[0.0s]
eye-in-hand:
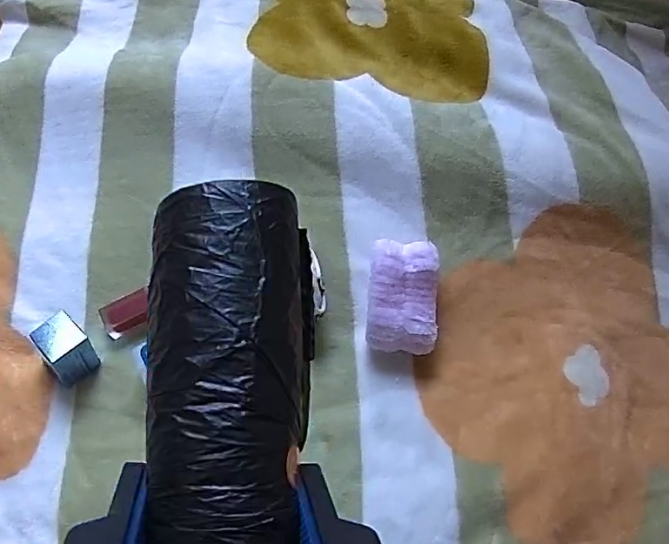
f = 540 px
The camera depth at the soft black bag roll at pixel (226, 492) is 9.4cm.
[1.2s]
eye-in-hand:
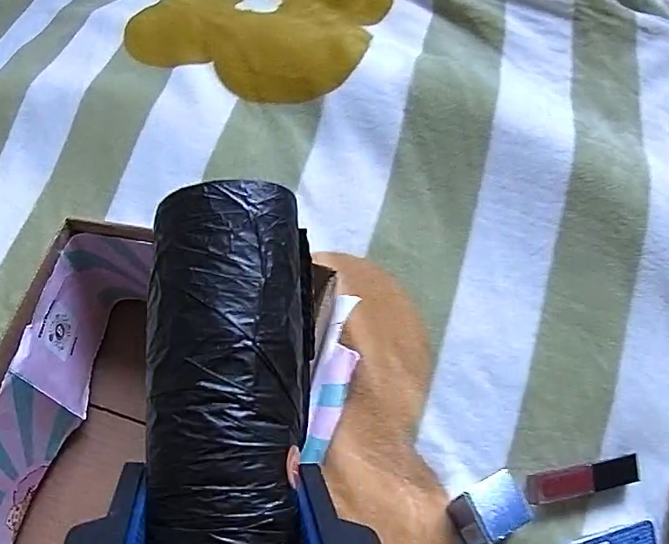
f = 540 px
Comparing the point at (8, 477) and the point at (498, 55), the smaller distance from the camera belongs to the point at (8, 477).
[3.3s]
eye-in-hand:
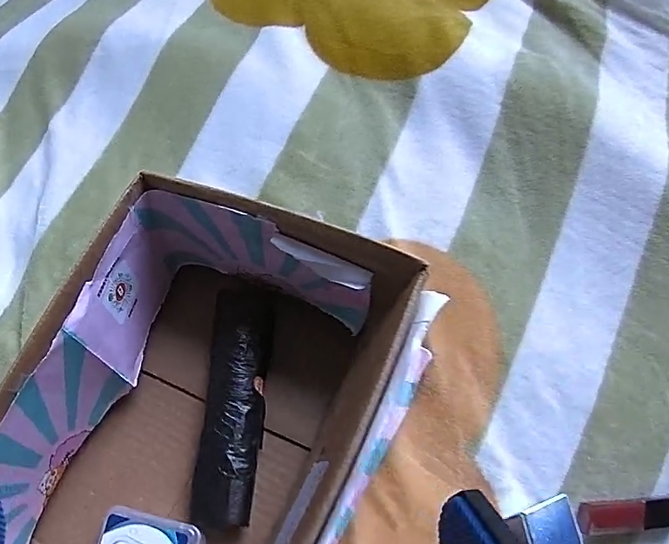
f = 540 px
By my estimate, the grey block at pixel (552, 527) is 26.6cm from the camera.
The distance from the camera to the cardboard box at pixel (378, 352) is 25.5cm.
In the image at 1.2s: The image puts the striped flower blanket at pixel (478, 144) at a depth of 40.1cm.
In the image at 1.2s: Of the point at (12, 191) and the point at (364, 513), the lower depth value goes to the point at (364, 513).
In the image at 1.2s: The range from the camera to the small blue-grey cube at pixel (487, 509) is 28.6cm.
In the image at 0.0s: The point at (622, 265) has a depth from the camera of 41.4cm.
